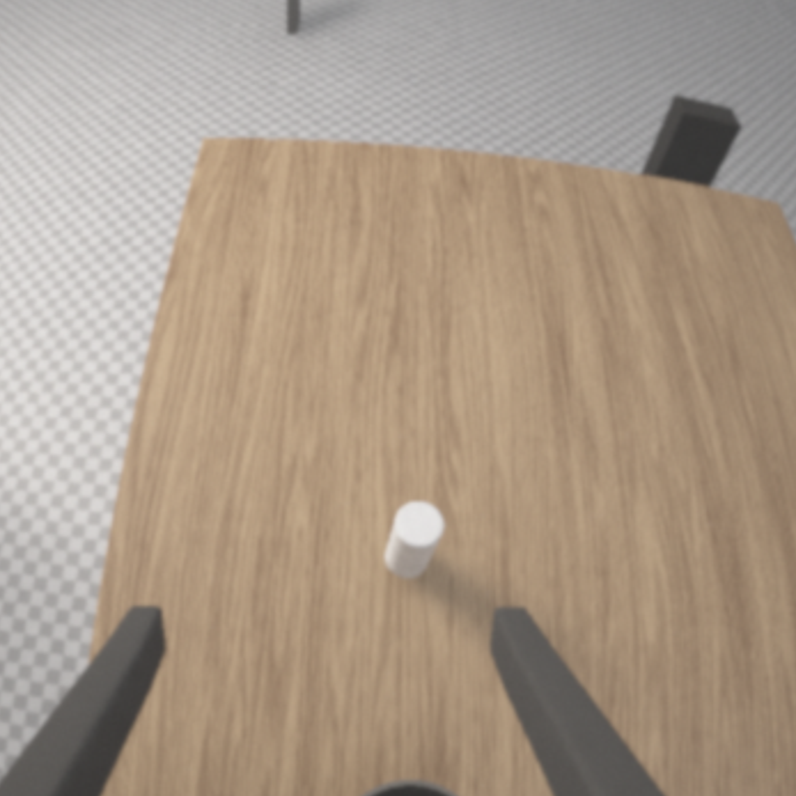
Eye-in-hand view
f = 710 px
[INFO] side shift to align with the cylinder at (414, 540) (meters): 0.05 right
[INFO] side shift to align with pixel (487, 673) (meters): 0.11 right
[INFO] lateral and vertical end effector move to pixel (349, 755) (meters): 0.01 right, 0.24 down
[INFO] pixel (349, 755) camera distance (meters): 0.45
